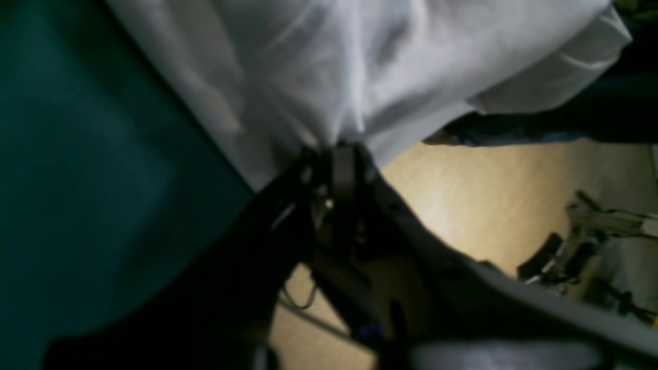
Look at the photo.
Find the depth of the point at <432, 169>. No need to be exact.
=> 1.1 metres
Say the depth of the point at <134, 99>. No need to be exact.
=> 0.1 metres
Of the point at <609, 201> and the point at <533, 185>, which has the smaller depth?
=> the point at <533, 185>
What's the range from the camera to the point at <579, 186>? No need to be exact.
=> 1.5 metres
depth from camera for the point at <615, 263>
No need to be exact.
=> 1.6 metres
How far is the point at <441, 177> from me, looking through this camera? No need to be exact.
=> 1.1 metres
